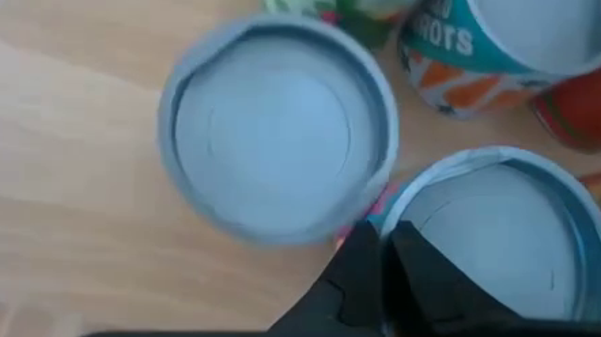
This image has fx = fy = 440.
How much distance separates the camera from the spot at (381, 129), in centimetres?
About 12.3 centimetres.
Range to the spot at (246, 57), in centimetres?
It's about 12.4 centimetres away.
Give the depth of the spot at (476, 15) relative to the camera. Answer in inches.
Its depth is about 5.2 inches.
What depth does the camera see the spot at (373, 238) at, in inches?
Somewhere near 3.6 inches.
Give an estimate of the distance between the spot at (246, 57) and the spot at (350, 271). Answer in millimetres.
Best guess: 72 millimetres.
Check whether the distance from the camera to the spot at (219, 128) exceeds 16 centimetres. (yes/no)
No
